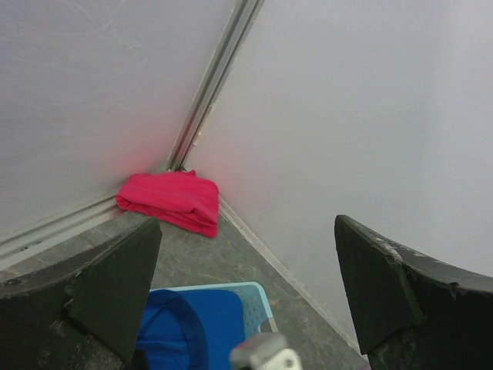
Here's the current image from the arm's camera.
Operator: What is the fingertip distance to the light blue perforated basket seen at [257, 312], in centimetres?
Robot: roughly 41.0 cm
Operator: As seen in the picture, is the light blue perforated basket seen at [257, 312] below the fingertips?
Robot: yes
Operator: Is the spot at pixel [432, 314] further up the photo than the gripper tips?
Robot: no
